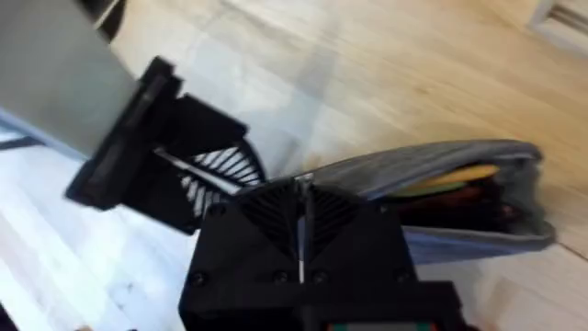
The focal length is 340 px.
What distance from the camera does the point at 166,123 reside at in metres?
0.224

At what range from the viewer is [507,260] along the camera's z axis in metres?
0.269

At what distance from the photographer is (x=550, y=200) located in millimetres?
266

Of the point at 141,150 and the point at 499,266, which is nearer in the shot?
the point at 141,150

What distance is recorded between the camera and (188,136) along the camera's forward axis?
23.0cm

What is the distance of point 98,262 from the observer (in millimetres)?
411

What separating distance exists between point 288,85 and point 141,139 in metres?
0.187

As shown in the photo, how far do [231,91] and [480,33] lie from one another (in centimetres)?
25.7

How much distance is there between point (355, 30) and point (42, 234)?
1.557 ft

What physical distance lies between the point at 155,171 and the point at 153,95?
0.166 feet

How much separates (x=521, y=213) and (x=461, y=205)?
0.043 meters

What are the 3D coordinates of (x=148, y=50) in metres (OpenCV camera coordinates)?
(-0.194, -0.143, 0.435)

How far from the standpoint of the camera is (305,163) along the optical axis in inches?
13.37

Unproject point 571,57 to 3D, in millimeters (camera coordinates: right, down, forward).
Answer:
(225, -85, 276)

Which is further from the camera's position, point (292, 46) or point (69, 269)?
point (69, 269)

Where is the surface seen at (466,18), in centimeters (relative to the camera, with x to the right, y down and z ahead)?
(15.5, -13.0, 30.8)

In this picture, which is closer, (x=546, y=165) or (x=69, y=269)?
(x=546, y=165)

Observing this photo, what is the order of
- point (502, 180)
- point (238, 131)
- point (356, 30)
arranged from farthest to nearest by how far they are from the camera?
1. point (356, 30)
2. point (502, 180)
3. point (238, 131)

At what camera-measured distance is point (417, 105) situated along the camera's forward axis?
311 mm

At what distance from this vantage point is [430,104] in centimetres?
30.8

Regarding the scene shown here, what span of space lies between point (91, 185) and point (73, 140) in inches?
1.12

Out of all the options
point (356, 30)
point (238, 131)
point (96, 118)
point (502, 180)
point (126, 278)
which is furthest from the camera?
point (126, 278)

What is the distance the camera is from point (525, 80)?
0.284 meters
